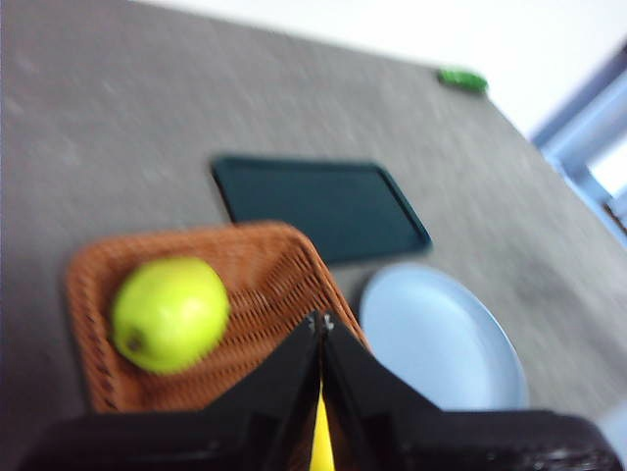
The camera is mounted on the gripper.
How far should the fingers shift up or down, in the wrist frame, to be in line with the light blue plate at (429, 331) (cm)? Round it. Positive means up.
-20

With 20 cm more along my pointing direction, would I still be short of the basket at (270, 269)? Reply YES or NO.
YES.

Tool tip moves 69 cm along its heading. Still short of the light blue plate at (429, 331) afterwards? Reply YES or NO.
NO.

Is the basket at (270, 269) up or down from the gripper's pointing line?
down

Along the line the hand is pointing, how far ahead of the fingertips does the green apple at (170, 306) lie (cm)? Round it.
13

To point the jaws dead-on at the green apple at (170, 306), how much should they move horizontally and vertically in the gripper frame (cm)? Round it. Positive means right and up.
-10, -7

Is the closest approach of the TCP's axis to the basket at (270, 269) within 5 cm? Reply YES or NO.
NO.

